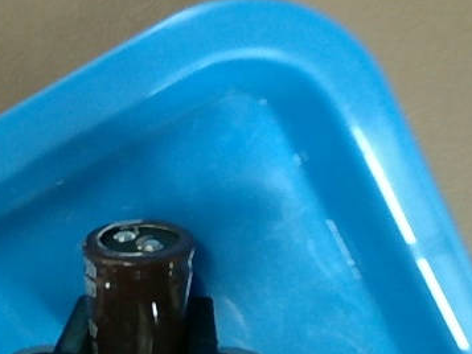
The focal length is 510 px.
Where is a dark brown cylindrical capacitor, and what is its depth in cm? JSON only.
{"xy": [138, 260], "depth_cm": 12.3}
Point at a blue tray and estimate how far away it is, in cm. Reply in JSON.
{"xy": [241, 124], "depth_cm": 14.8}
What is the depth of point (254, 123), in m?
0.15
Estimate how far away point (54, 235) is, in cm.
15.5
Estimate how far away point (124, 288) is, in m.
0.12
